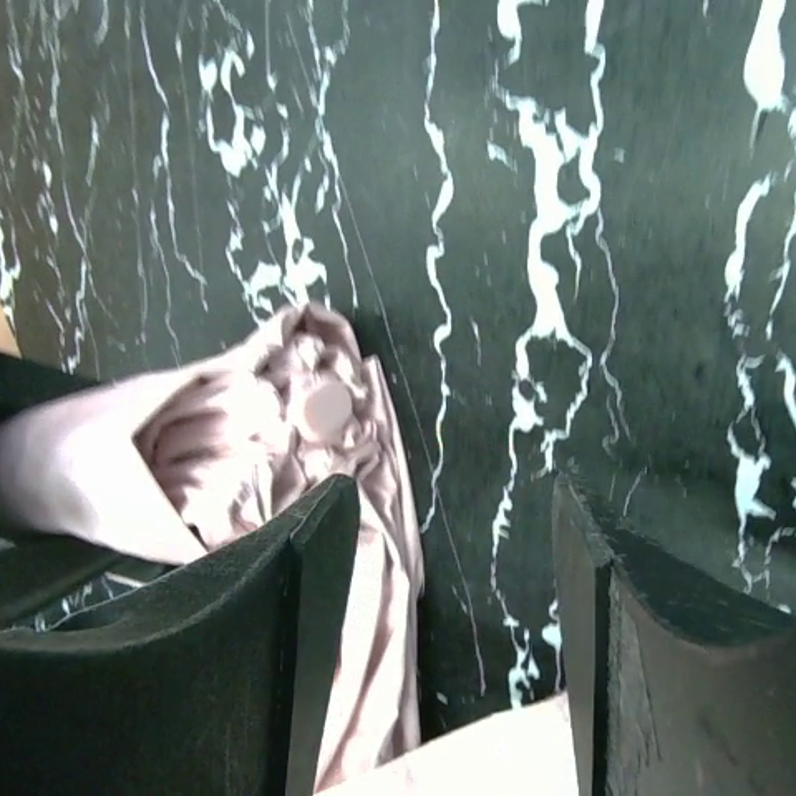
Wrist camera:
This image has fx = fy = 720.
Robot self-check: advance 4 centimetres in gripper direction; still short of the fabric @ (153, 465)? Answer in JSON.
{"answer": false}
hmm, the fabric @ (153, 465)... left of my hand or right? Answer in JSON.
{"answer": "left"}
